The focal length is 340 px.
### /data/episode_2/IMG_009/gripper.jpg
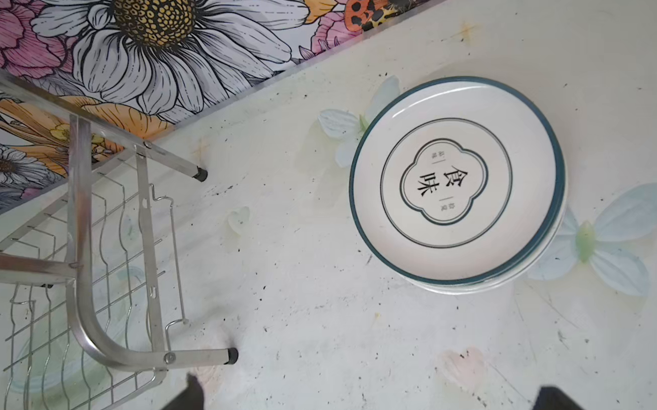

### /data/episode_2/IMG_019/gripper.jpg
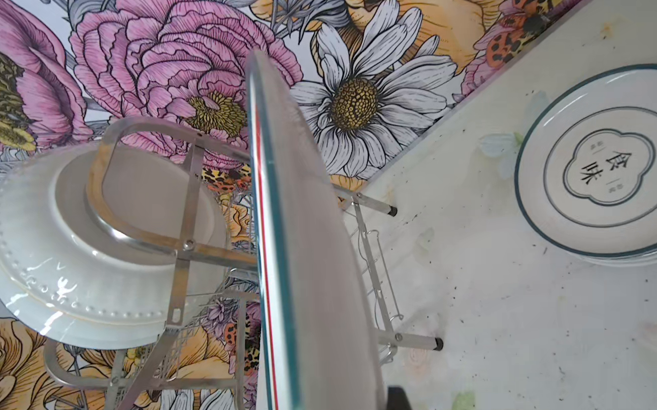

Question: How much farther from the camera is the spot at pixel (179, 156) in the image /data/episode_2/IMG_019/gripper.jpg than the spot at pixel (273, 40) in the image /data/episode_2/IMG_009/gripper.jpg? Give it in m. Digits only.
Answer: 0.215

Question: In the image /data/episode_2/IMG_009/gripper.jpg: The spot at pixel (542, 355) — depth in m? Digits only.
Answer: 0.243

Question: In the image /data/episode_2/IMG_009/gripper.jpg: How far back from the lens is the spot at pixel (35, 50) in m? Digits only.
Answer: 0.452

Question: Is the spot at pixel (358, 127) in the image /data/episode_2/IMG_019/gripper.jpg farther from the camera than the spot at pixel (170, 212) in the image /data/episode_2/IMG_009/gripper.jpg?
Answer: Yes

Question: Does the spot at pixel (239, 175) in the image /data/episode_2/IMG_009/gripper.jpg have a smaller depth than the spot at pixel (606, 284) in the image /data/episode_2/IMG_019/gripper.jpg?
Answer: No

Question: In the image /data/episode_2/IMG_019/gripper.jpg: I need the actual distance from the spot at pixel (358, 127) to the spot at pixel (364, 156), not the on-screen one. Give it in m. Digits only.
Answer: 0.073

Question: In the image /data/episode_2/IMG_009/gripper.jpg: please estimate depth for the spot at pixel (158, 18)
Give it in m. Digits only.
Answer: 0.422

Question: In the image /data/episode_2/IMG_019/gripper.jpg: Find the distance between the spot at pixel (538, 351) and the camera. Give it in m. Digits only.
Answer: 0.334

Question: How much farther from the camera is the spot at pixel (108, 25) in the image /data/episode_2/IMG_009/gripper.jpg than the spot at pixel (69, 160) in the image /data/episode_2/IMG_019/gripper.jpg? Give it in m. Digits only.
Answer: 0.086

